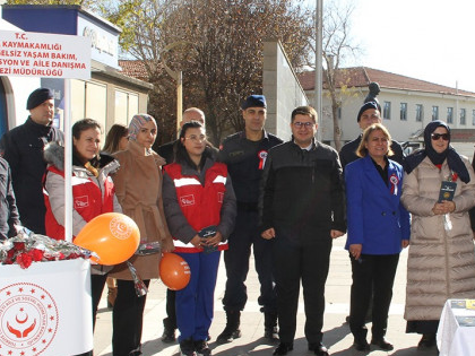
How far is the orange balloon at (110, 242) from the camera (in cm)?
397.8
